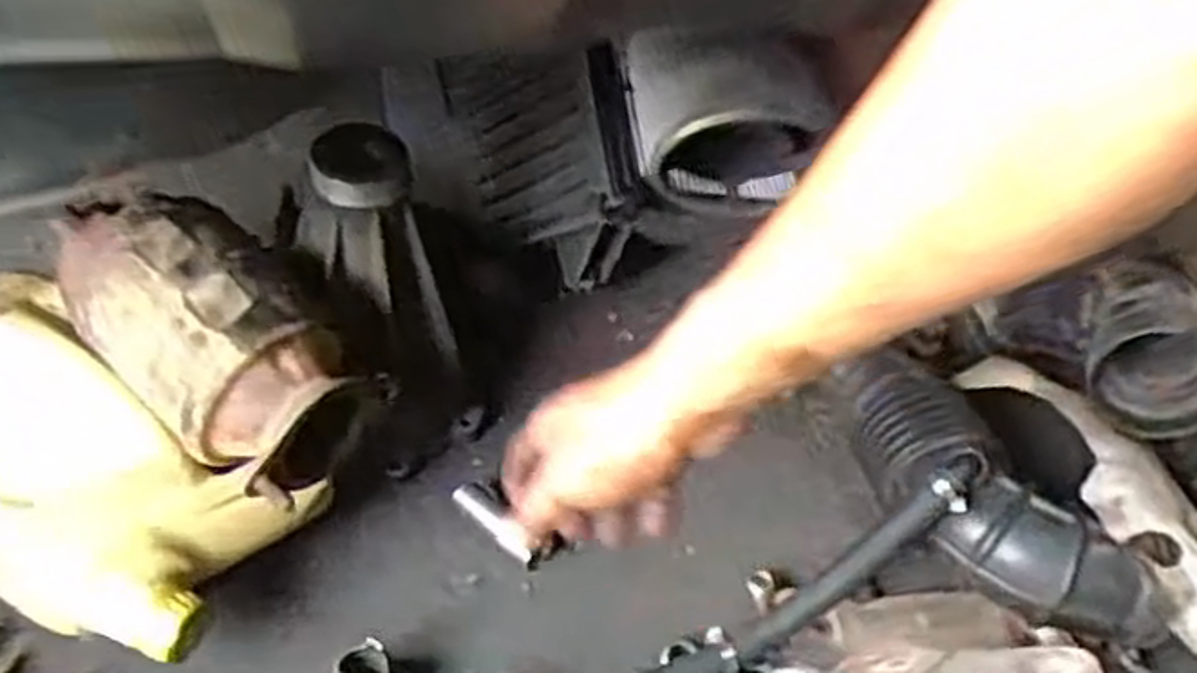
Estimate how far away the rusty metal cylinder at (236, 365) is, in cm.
74.6
